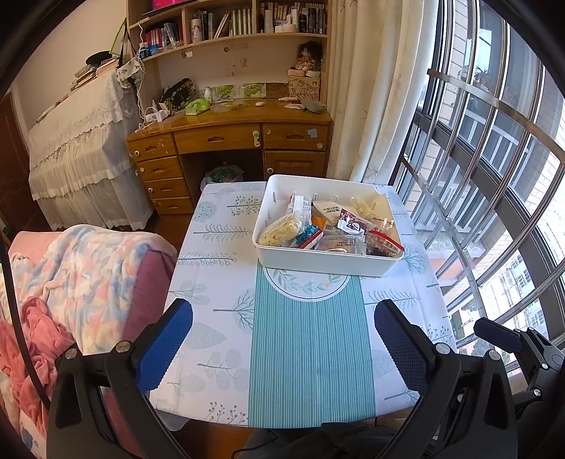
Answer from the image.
Along the camera's viewing axis, point (273, 149) is 107.5 cm out.
From the viewpoint of this photo, point (353, 195) is 58.1 cm away.
As far as I can tell, point (406, 339) is 7.6 cm from the camera.
Between point (160, 127) and point (214, 300), the object deeper in the scene is point (160, 127).
